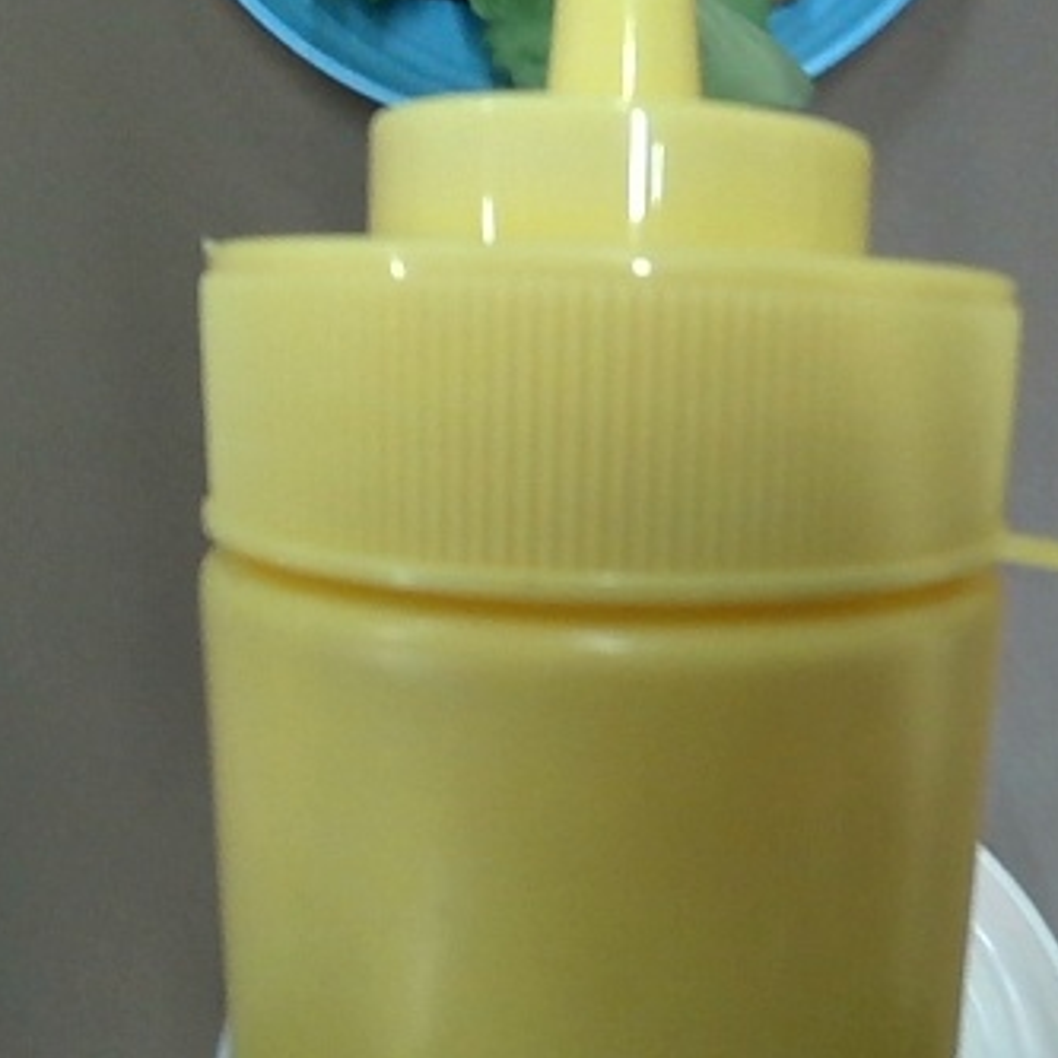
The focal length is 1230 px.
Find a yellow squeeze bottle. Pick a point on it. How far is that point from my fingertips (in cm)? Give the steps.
Where the fingertips would meet: at (622, 1056), depth ~ 16.4 cm
Yellow squeeze bottle: at (608, 474), depth ~ 6.4 cm
Forward = object depth - fingertip depth = 6.4 - 16.4 = -10.0 cm
Right of the fingertips ~ 0.6 cm
Down from the fingertips ~ -6.7 cm
Straight-line distance = sqrt(forward**2 + right**2 + down**2) = sqrt((-10.0)**2 + 0.6**2 + (-6.7)**2) = 12.1 cm
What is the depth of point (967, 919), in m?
0.102
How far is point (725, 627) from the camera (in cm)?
6.7
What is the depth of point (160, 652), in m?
0.291
